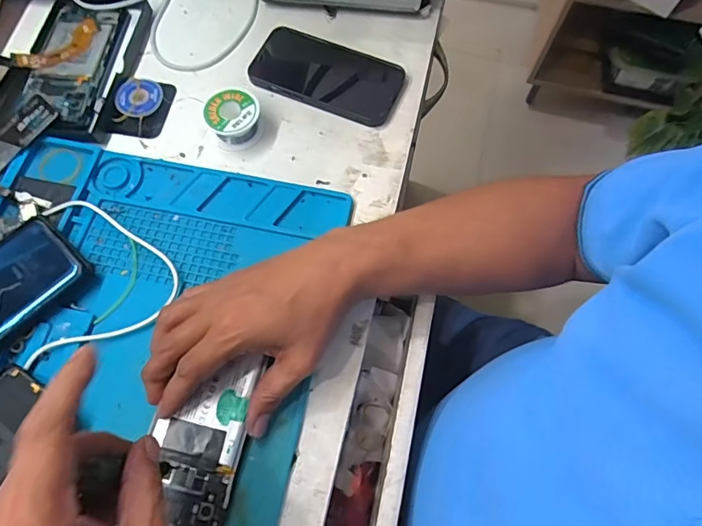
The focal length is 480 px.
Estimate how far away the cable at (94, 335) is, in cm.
40.5
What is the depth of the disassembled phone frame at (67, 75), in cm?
48.9
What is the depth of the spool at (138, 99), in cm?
47.9
